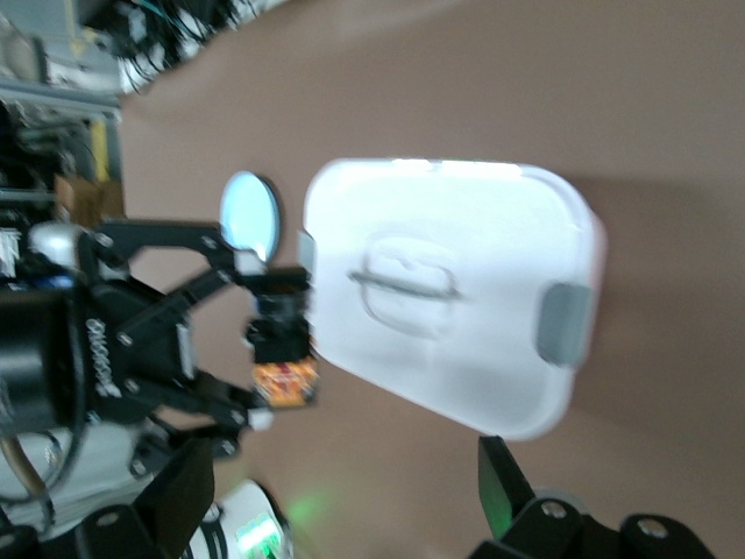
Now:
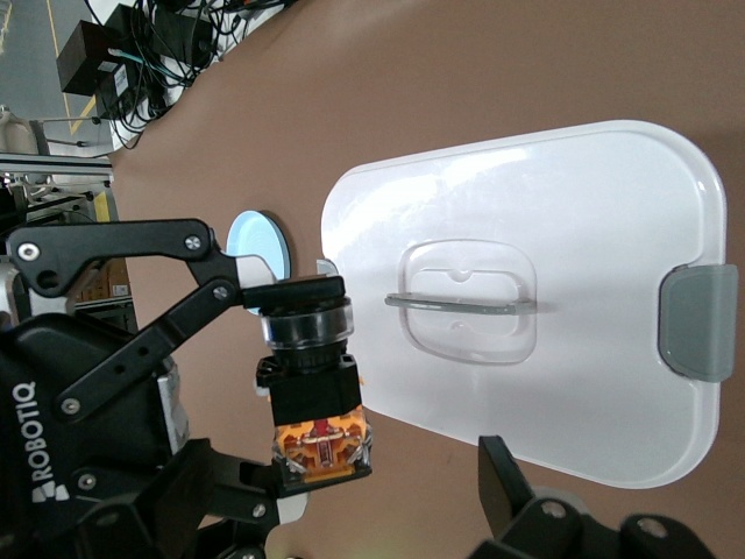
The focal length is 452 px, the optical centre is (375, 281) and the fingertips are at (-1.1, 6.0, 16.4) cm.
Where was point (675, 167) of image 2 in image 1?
[561, 210]
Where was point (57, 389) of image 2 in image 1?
[117, 328]
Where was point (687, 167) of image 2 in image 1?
[569, 211]
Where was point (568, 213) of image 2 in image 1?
[489, 230]
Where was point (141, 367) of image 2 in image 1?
[170, 320]
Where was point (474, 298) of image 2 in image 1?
[417, 284]
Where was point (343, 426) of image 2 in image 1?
[299, 373]
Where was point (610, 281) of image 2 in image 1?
[509, 286]
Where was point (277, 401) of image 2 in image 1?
[258, 352]
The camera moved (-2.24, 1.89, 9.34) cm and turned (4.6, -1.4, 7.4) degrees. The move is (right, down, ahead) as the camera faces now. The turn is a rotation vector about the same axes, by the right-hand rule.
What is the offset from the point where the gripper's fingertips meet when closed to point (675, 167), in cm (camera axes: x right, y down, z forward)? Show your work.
Match in image 1: (561, 210)
Lens distortion: small
Without the rotation = (561, 210) rotated by (-4.6, 1.4, -7.4) degrees = (563, 222)
Shift in x = 563 - 675 = -112 px
Pixels from centre = 563 - 375 = 188 px
Depth = (focal length · move right - pixels from centre · move ahead) / shift = (452 · (-2.24) - 188 · 9.34) / (-112) = (-1012.48 - 1755.92) / (-112) = -2768.4 / (-112) = 24.7 cm
Right of the camera ≈ 16.6 cm
Down from the camera ≈ -6.3 cm
Offset = (right, down, depth) - fingertips = (16.6, -6.3, 24.7) - (-1.1, 6.0, 16.4) = (17.7, -12.3, 8.3) cm
Would the fingertips close on that exact spot? no
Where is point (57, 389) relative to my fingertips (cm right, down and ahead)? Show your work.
Match in image 1: (117, 328)
Lens distortion: small
Without the rotation = (117, 328) rotated by (-4.6, 1.4, -7.4) degrees = (138, 396)
Shift in x = 138 - 57 = 81 px
Pixels from centre = 138 - 375 = -237 px
Depth = (focal length · move right - pixels from centre · move ahead) / shift = (452 · (-2.24) - (-237) · 9.34) / 81 = (-1012.48 - (-2213.58)) / 81 = 1201.1 / 81 = 14.8 cm
Right of the camera = (x - centre x) · depth / focal length = (57 - 375) · 14.8 / 452 = -10.4 cm
Down from the camera = (y - centre y) · depth / focal length = (389 - 281) · 14.8 / 452 = 3.5 cm
Offset = (right, down, depth) - fingertips = (-10.4, 3.5, 14.8) - (-1.1, 6.0, 16.4) = (-9.3, -2.5, -1.6) cm
Would the fingertips close on that exact spot? no
